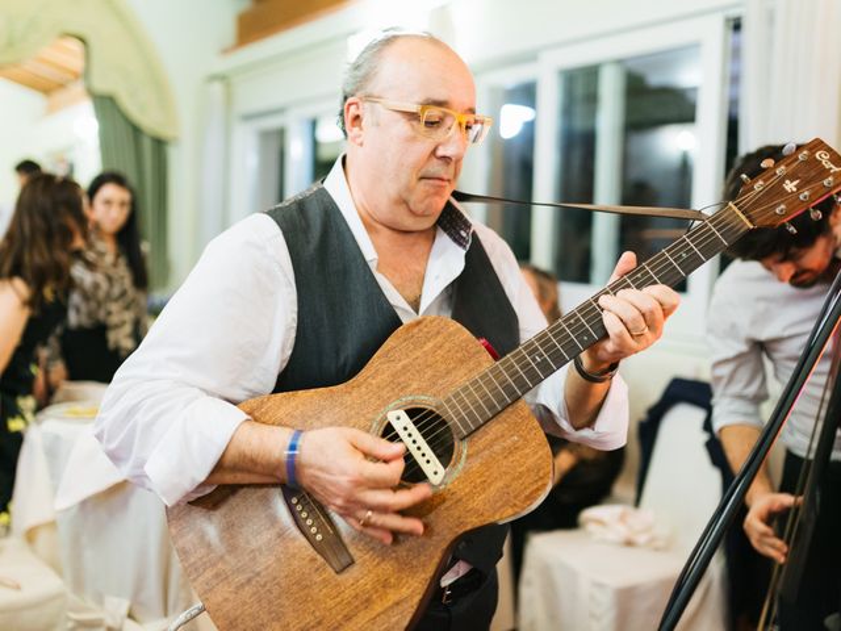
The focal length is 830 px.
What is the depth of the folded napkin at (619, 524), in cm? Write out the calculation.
Endpoints: (579, 516), (671, 534)
Actual size: about 31.1 cm
Size in pixels = sqrt((671 - 579)^2 + (534 - 516)^2) = 94 px
Distance = focal length * actual size / size in pixels = 830 * 31.1 / 94 = 274.6 cm
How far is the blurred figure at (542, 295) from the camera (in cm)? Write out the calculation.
Endpoints: (523, 263), (553, 322)
Actual size: about 27.5 cm
Size in pixels = sqrt((553 - 523)^2 + (322 - 263)^2) = 66 px
Distance = focal length * actual size / size in pixels = 830 * 27.5 / 66 = 345.8 cm
